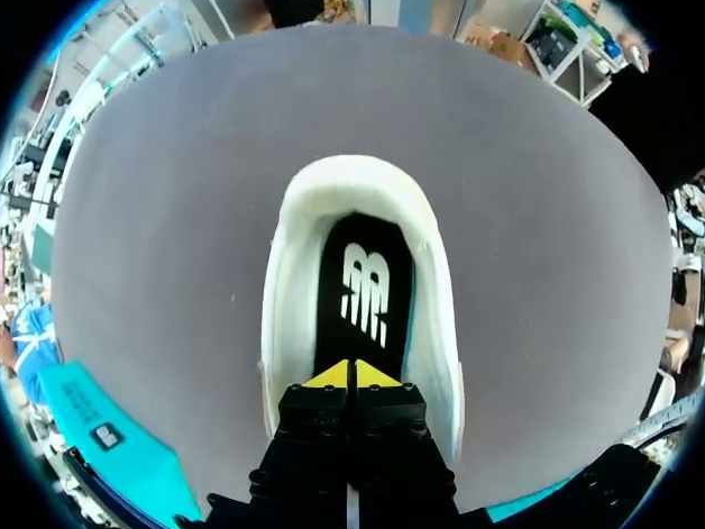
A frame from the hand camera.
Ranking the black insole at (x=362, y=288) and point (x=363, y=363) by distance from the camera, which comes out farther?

the black insole at (x=362, y=288)

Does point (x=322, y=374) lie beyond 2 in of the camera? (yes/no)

yes

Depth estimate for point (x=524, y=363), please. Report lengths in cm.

16.7 cm

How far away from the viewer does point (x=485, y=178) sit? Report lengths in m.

0.180 m

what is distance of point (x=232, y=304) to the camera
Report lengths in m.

0.185 m

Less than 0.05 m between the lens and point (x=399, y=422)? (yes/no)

no

